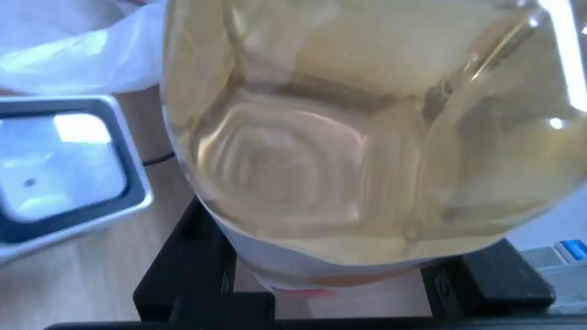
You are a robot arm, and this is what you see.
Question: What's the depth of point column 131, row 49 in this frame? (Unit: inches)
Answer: 10.7 inches

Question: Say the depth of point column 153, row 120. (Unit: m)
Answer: 0.332 meters

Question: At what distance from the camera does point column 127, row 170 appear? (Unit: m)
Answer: 0.216 meters

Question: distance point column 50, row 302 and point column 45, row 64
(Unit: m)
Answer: 0.174 meters

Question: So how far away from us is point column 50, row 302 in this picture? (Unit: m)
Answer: 0.205 meters

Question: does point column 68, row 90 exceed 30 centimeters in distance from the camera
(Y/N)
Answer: N

